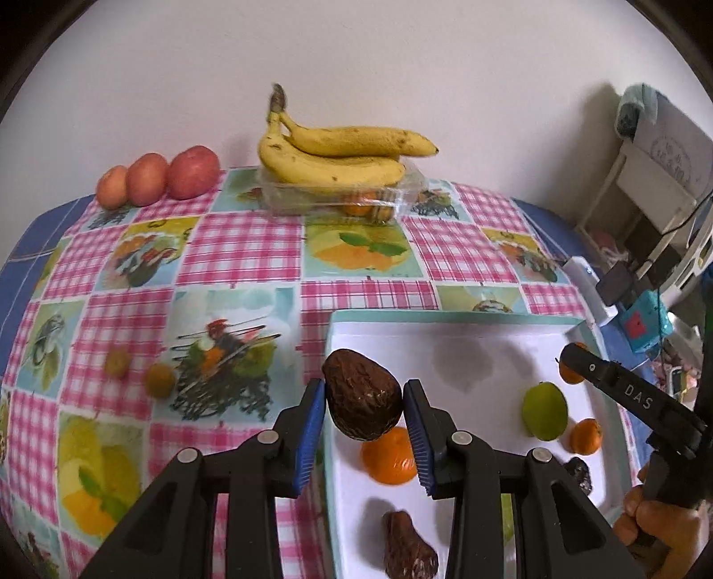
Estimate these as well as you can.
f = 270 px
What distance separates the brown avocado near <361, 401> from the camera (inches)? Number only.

3.9

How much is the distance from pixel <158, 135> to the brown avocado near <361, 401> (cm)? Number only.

48.7

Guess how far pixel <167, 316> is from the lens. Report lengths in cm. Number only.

19.7

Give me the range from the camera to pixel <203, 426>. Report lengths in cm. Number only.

15.7

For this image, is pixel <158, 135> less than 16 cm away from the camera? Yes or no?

No

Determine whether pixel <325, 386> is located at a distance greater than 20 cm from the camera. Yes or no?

No

